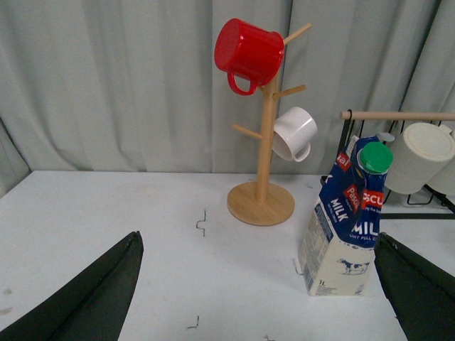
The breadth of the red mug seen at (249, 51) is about 88 mm.
